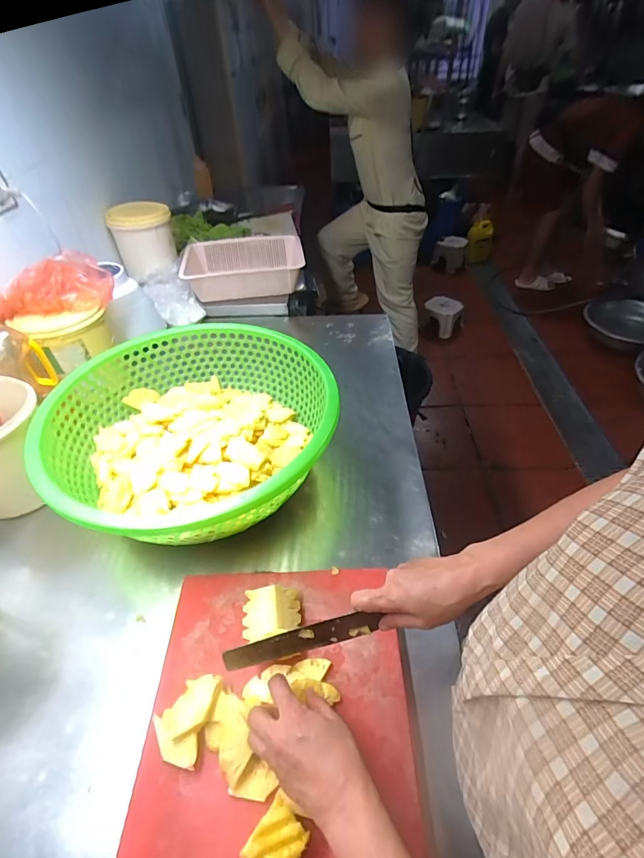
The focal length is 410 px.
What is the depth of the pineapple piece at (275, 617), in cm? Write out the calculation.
Opposite edges: (242, 618), (301, 618)
Actual size ≈ 7.9 cm
Size in pixels = 301 - 242 = 59 px
Distance from the camera = focal length × actual size / size in pixels = 410 × 7.9 / 59 = 54.9 cm
